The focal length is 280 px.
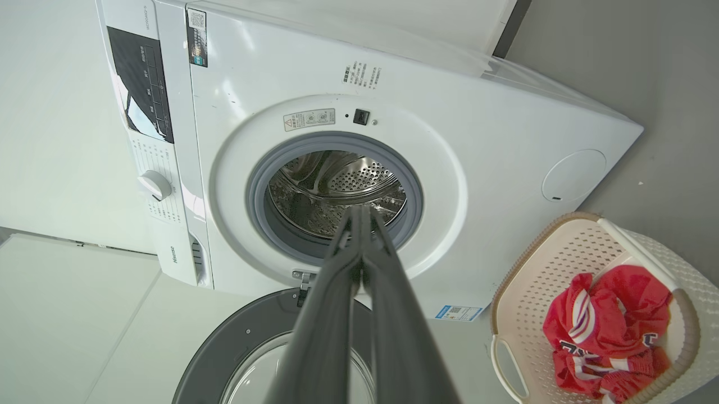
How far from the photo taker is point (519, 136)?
0.441 metres

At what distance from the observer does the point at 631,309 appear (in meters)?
0.412

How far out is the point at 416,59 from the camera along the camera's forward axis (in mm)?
380

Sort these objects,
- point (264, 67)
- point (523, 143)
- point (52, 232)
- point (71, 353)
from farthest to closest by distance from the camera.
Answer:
point (52, 232) > point (71, 353) > point (523, 143) > point (264, 67)

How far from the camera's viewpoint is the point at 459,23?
2.798 feet

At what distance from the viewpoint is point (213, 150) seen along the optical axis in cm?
45.7

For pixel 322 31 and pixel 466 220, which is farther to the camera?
pixel 466 220

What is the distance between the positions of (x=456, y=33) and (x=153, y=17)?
82.8 centimetres

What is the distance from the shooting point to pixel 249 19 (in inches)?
13.43

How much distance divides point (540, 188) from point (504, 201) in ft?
0.211

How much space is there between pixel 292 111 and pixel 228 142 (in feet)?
0.392

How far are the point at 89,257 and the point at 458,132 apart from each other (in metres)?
1.903

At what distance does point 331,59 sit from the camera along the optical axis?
368mm

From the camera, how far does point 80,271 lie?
54.03 inches

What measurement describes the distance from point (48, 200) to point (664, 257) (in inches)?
82.74

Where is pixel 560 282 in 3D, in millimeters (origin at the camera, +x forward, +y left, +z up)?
(520, -388, -159)

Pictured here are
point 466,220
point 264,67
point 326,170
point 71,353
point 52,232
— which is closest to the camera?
point 264,67

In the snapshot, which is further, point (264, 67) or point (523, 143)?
point (523, 143)

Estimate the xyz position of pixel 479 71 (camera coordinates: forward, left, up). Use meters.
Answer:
(0.437, -0.194, 0.201)

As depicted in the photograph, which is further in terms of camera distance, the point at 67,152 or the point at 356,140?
the point at 67,152

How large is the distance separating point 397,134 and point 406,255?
299 mm

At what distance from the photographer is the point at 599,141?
450 millimetres

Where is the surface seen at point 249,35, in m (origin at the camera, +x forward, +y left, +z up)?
(0.351, 0.135, 0.208)
